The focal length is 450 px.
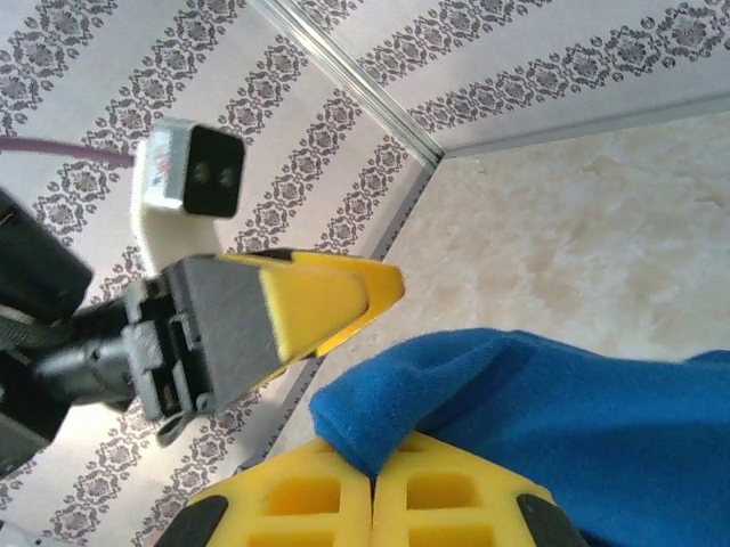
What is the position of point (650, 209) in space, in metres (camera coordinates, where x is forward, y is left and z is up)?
(0.467, -0.300, 0.073)

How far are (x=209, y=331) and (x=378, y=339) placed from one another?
56.7cm

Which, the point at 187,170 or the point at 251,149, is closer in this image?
the point at 187,170

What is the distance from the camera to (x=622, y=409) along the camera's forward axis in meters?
0.112

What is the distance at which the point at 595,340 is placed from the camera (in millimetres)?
436

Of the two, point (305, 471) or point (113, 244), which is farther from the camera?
point (113, 244)

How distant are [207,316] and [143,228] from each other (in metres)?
0.069

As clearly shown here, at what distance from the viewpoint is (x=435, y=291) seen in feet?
2.215

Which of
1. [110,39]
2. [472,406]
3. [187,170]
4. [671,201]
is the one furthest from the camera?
[110,39]

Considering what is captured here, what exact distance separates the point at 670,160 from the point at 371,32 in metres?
0.483

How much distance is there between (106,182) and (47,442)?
21.49 inches

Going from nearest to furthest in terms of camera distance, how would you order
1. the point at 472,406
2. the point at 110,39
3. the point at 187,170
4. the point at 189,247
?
the point at 472,406
the point at 187,170
the point at 189,247
the point at 110,39

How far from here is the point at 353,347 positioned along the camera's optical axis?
765 mm

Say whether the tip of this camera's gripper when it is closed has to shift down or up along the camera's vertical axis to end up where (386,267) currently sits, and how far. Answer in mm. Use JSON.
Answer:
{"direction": "up", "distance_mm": 41}

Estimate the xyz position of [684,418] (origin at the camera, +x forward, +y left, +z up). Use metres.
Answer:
(0.113, -0.081, -0.036)

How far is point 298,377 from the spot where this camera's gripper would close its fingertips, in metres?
0.806

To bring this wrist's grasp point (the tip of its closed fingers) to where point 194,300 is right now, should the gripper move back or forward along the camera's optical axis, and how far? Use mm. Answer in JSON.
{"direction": "forward", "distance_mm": 74}

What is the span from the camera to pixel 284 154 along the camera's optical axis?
81.2cm

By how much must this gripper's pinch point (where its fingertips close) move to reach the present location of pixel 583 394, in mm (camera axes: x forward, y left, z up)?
(17, -53, 6)

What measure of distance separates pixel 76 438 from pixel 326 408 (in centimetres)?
81.0

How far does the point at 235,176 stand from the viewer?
229 mm

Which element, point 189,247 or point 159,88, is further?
point 159,88

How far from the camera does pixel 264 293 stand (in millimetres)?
156

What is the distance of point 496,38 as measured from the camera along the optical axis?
1.966 feet

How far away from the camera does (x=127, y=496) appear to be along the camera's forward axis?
754 millimetres

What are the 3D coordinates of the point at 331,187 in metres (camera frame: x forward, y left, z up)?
(0.863, 0.065, 0.175)

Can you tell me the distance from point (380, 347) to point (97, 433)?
479 millimetres
